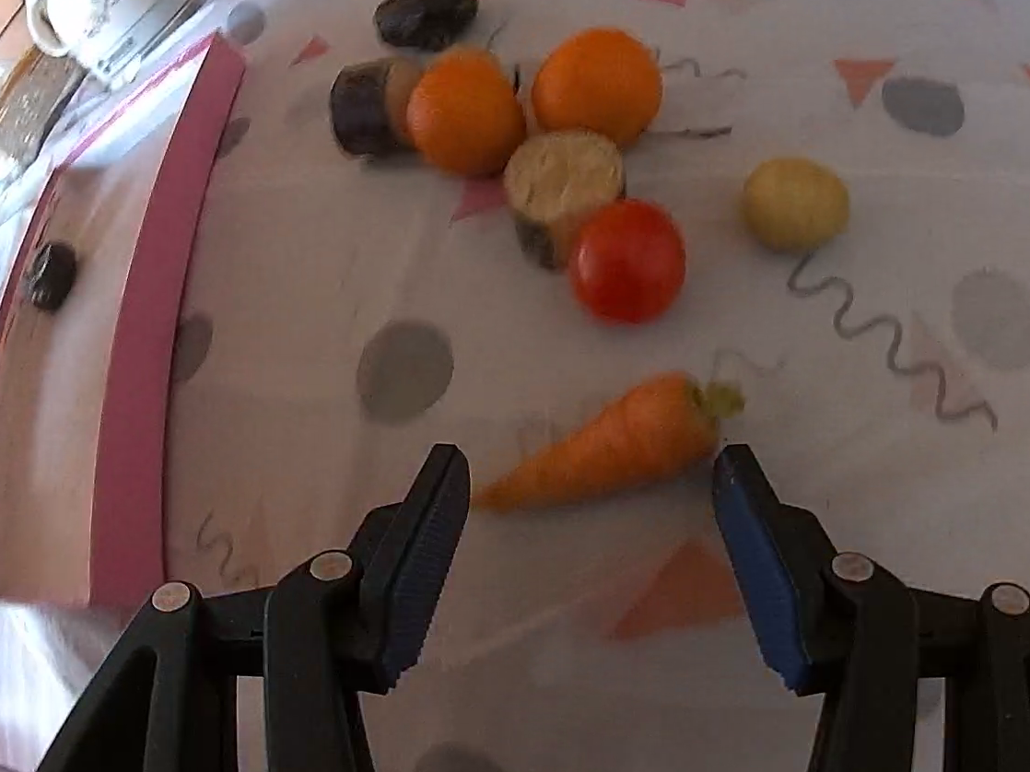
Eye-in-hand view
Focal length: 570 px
If you listed the objects in the order a Hebrew reader scans a line, which comes first, the red tomato @ (629, 250) or the pale yellow fruit @ (793, 200)?
a: the red tomato
b: the pale yellow fruit
b
If a caption for this image read 'the pale yellow fruit @ (793, 200) is on the right, the red tomato @ (629, 250) is on the left', would the caption contain an error?
a: no
b: yes
a
